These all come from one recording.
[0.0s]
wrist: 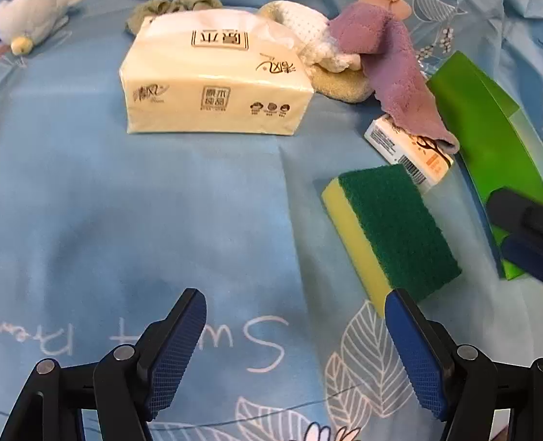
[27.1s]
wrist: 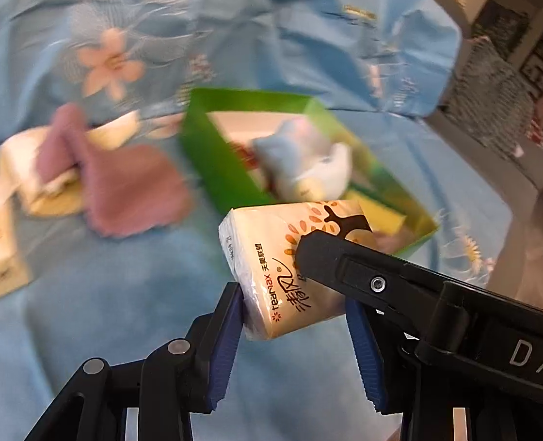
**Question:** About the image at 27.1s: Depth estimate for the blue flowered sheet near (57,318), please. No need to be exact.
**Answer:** 8 in.

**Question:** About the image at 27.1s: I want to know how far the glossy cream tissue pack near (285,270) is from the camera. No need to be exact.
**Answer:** About 5 in from the camera.

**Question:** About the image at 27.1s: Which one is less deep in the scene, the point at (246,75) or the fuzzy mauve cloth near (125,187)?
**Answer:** I'd say the fuzzy mauve cloth near (125,187).

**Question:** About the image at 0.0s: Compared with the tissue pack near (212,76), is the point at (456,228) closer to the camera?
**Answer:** no

